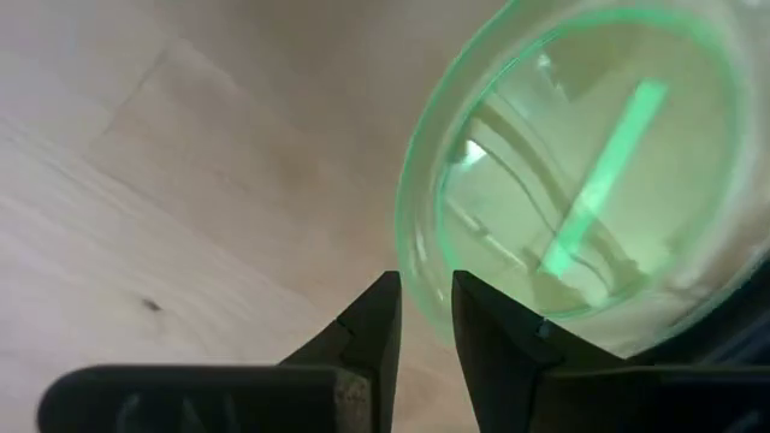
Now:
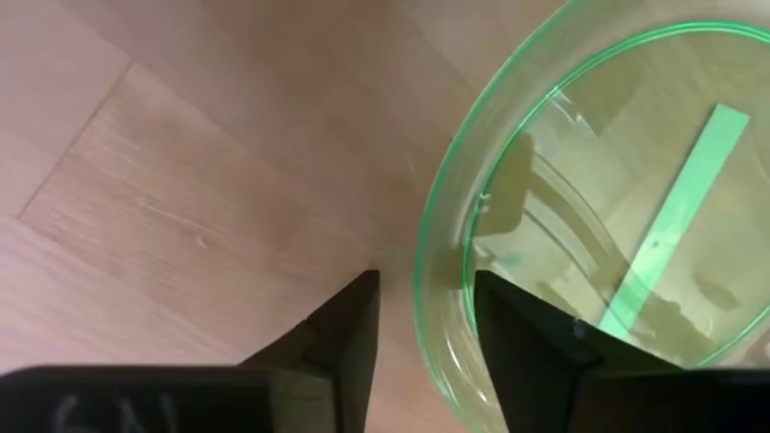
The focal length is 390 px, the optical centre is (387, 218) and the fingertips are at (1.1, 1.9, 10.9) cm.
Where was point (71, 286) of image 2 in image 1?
[128, 216]
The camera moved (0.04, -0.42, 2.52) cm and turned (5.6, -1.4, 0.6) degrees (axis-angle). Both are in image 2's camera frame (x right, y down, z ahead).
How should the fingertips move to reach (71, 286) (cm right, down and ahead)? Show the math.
In image 1: (128, 216)
Lens distortion: small
Without the rotation = (128, 216) rotated by (-5.6, 1.4, -0.6) degrees = (141, 257)
Disparity in x = 141 - 71 = 70 px
Pixels from centre = 141 - 387 = -246 px
Depth = (focal length * move right - pixels from centre * move ahead) / disparity = (390 * 0.04 - (-246) * 2.52) / 70 = (15.6 - (-619.92)) / 70 = 635.52 / 70 = 9.1 cm
Right of the camera = (x - centre x) * depth / focal length = (71 - 387) * 9.1 / 390 = -7.4 cm
Down from the camera = (y - centre y) * depth / focal length = (286 - 218) * 9.1 / 390 = 1.6 cm
From the fingertips = (right, down, depth) - fingertips = (-7.4, 1.6, 9.1) - (1.1, 1.9, 10.9) = (-8.5, -0.3, -1.8) cm
Between the fingers? no
